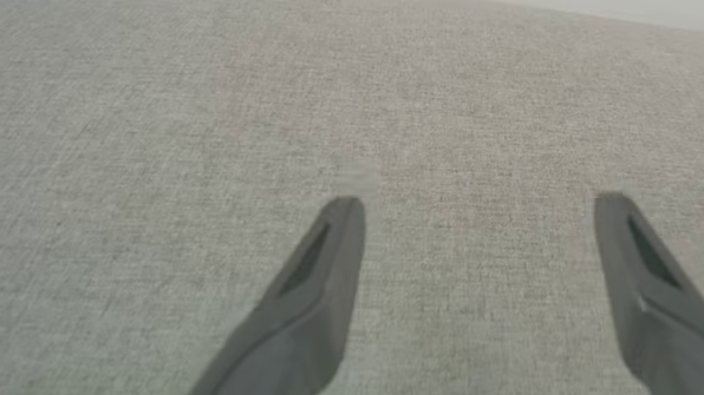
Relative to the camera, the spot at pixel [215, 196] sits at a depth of 227 millimeters.
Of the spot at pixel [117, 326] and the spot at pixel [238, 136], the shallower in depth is the spot at pixel [117, 326].
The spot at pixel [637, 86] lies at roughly 277 millimeters from the camera.
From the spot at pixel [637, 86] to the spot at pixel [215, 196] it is 209 millimeters.
